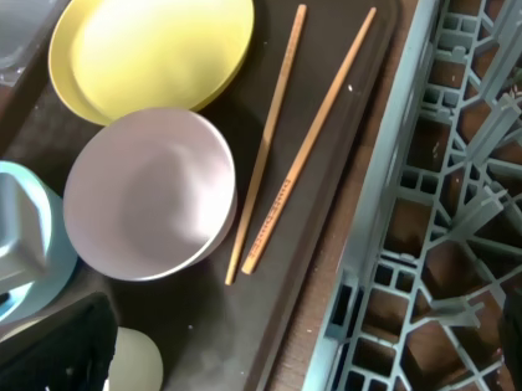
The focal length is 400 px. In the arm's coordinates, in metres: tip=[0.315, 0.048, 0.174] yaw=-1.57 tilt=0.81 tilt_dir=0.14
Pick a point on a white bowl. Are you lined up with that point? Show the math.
White bowl: pixel (148, 194)
Where the gripper would land, going straight down: (328, 330)
Offset right in the picture: about -0.147 m
Offset up in the picture: about 0.100 m
Picture right, in the arm's axes = (cos(yaw), sin(yaw)) = (cos(-1.57), sin(-1.57)) = (0.001, -1.000)
Picture up, in the arm's axes = (-sin(yaw), cos(yaw)) = (1.000, 0.001)
Move = offset right * picture right + offset up * picture up = -0.147 * (0.001, -1.000) + 0.100 * (1.000, 0.001) = (0.100, 0.147) m
Goal = tip + move = (0.315, 0.048) + (0.100, 0.147) = (0.415, 0.195) m
Length of the move = sqrt(0.100^2 + 0.147^2) = 0.178 m
Lined up (within 0.02 m)? 0.178 >= 0.02, so no
